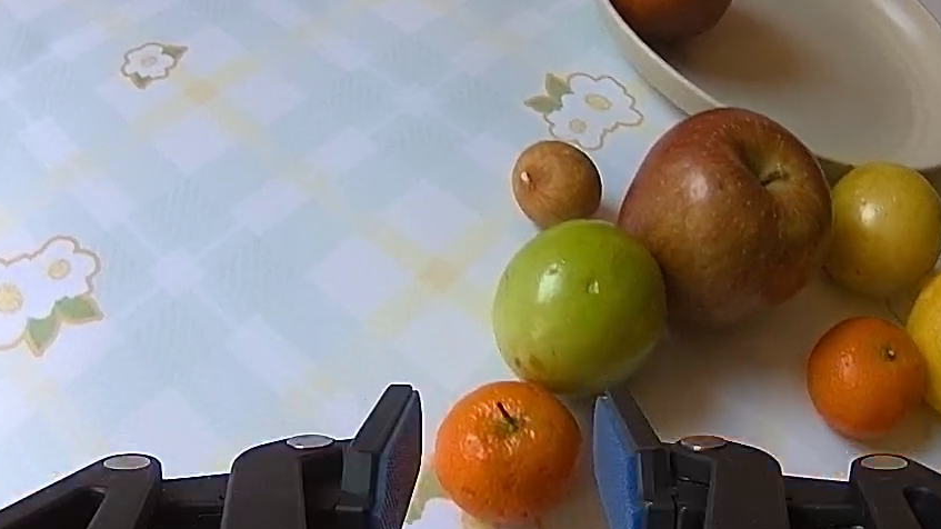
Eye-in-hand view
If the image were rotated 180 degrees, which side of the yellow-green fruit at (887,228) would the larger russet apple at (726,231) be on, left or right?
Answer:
Right
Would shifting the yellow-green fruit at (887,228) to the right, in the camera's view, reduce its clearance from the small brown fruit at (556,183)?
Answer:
No
